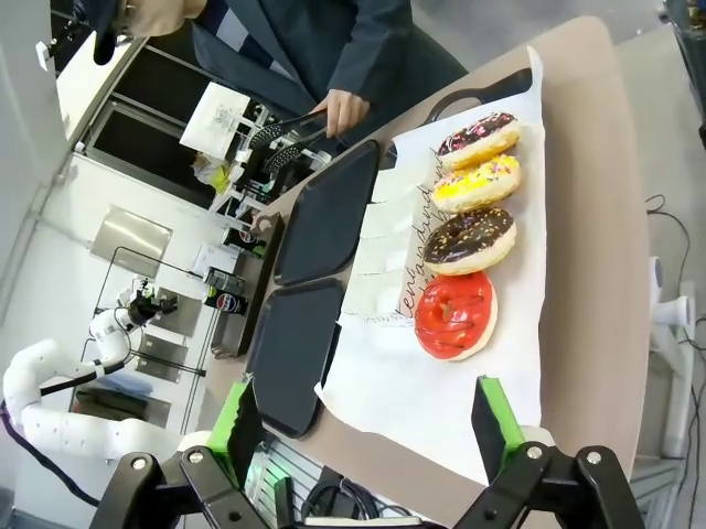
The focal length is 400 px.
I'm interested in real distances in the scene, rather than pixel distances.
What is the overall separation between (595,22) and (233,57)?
67.8 centimetres

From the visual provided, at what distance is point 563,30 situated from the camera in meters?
0.403

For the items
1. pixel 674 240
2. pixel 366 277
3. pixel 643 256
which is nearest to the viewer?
pixel 643 256

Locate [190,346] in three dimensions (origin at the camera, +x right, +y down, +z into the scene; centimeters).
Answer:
(-182.4, 82.8, 415.2)

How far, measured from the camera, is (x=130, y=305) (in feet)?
3.551

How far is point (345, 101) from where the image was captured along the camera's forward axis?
0.635m

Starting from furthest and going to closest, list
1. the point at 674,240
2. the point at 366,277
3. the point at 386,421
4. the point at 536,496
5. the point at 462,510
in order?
the point at 674,240
the point at 366,277
the point at 386,421
the point at 462,510
the point at 536,496

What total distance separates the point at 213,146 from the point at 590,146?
312.1 centimetres

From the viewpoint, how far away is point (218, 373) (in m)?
1.028

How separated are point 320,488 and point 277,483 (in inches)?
8.10

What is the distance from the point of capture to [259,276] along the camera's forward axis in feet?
3.147

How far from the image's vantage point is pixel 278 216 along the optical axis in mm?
1023

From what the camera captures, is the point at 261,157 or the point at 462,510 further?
the point at 261,157

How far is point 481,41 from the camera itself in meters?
1.871

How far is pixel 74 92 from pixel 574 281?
447.7cm

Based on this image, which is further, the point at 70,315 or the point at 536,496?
the point at 70,315

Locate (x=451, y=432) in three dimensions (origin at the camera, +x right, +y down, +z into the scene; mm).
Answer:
(86, 141, 325)

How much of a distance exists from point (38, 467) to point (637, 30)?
5555 millimetres

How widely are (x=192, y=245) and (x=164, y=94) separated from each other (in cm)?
177.6

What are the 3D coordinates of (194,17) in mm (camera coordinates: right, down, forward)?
(-326, -524, 655)

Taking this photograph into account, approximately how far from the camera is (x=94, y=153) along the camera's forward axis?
11.525ft

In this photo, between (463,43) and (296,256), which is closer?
(296,256)

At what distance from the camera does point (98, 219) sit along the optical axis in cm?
359.8
